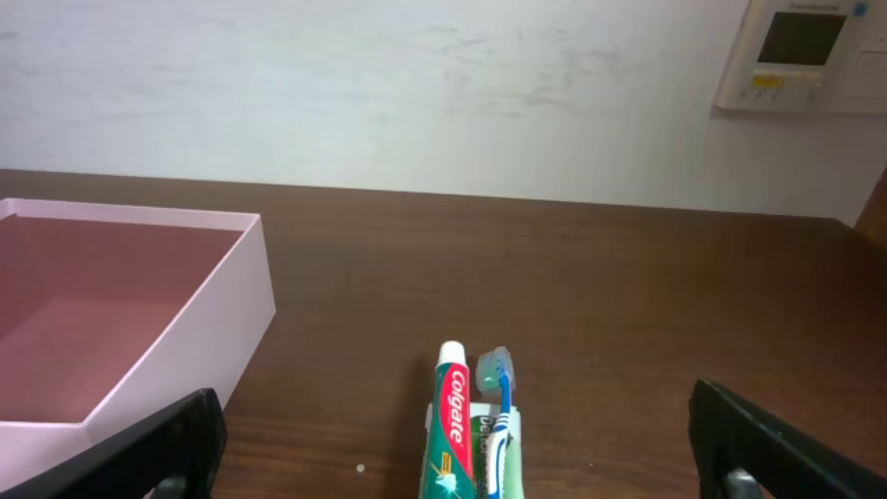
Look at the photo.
Q1. What is the depth value of the toothpaste tube at (448, 469)?
A1. 21.6 cm

Q2. For the gripper to line up with the toothpaste tube at (448, 469), what vertical move in the gripper frame is needed?
A2. down by 11.5 cm

